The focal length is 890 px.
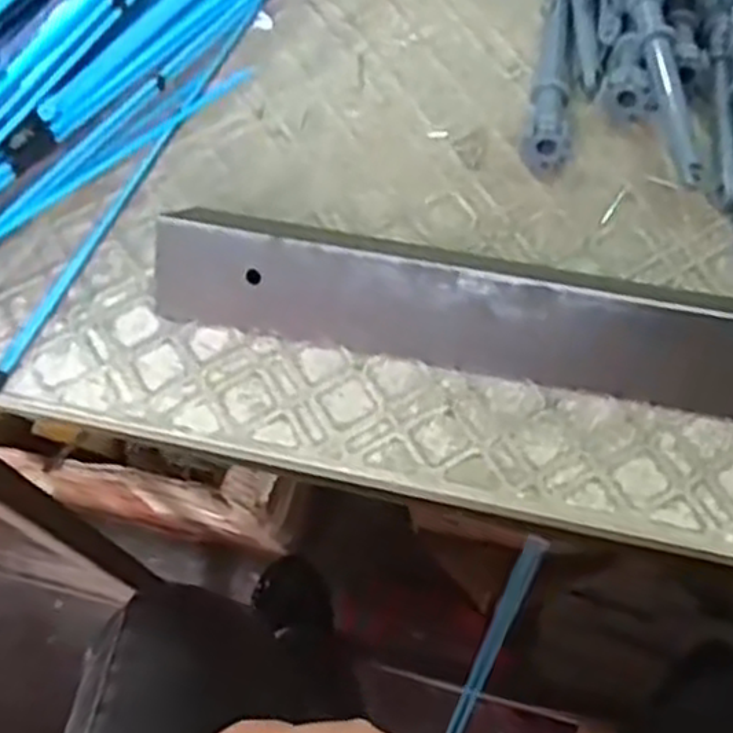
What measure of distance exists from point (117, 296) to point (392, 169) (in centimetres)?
11.8

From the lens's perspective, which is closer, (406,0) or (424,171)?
(424,171)

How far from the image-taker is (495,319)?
1.038ft

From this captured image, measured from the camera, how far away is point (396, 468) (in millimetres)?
312

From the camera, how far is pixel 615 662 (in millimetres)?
921

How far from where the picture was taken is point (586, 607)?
0.977 m

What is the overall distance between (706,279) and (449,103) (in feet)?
0.428

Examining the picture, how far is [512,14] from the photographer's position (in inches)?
15.94

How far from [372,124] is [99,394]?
0.155 m

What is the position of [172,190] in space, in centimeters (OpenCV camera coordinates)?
(-7.5, -6.8, 38.1)

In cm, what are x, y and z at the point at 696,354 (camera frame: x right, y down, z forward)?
(11.5, -0.5, 30.1)

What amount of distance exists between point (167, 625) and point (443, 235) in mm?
315

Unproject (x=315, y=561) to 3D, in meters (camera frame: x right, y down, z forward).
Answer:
(-0.062, 0.243, 1.103)

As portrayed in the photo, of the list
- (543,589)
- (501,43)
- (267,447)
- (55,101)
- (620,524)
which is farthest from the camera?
(543,589)

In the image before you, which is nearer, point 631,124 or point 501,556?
point 631,124

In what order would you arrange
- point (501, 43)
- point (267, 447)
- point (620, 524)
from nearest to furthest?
point (620, 524) < point (267, 447) < point (501, 43)

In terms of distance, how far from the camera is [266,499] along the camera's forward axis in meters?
0.937

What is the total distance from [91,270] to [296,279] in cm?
8.5

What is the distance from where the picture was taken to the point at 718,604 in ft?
3.007

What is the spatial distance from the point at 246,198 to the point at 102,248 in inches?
2.31

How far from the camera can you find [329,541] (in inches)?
43.38

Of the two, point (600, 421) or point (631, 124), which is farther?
point (631, 124)

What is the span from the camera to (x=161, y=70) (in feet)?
1.257
